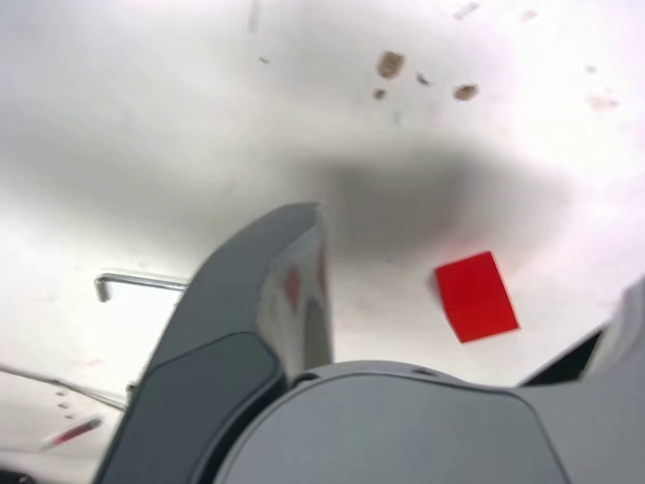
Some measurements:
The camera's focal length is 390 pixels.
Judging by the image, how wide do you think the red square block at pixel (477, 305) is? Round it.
4 cm

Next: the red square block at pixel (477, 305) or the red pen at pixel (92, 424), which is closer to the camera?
the red square block

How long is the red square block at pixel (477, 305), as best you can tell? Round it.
5 cm

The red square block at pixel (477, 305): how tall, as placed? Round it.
4 cm

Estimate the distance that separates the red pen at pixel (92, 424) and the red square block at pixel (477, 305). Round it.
49 cm

